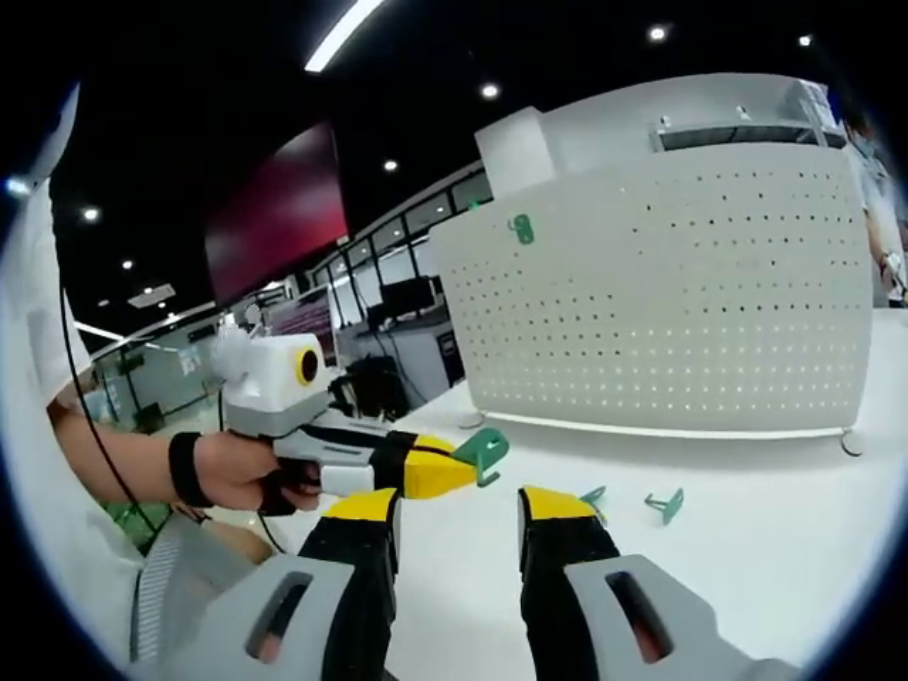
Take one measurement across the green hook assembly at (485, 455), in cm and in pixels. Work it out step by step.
Physical size: about 2.7 cm
Edge pixels: (474, 466), (505, 438)
Size in the image = sqrt((505 - 474)^2 + (466 - 438)^2) = 42 px
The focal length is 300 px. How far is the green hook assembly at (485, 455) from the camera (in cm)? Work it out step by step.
Distance = focal length * physical size / size in the image = 300 * 2.7 / 42 = 19.3 cm
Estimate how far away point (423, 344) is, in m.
2.386
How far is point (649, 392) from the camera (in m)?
0.350
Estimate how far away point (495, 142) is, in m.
2.415
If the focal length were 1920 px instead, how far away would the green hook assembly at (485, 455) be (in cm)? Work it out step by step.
Distance = focal length * physical size / size in the image = 1920 * 2.7 / 42 = 123.4 cm
